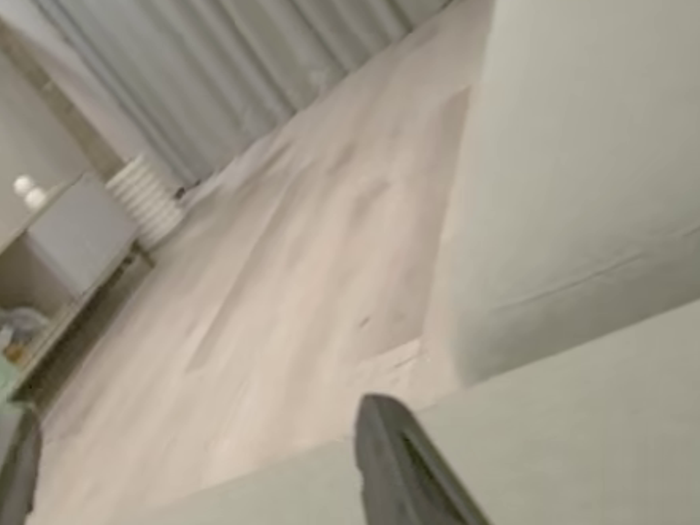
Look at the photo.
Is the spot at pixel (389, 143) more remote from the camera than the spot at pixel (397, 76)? Nope.
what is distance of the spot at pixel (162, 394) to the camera 6.1 ft.
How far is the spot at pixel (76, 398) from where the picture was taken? 7.6 ft.
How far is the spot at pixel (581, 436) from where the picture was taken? 1.1 ft.
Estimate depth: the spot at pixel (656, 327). 1.2 ft.
